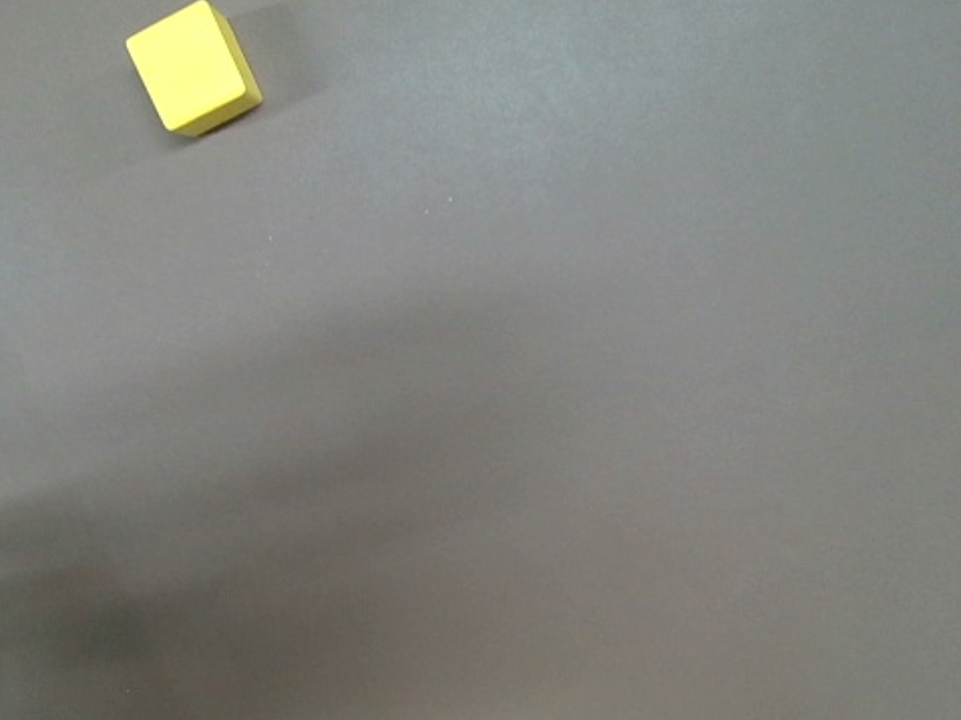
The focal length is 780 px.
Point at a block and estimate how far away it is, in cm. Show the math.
Location: (194, 67)
Edge pixels: (149, 93), (240, 47)
Size in the image = √((240 − 149)² + (93 − 47)²) = 102 px
Actual size ≈ 5.6 cm
Depth = focal length × actual size / size in the image = 780 × 5.6 / 102 = 42.8 cm
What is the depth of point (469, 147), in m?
0.462
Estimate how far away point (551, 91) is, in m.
0.450
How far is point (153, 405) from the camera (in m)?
0.525
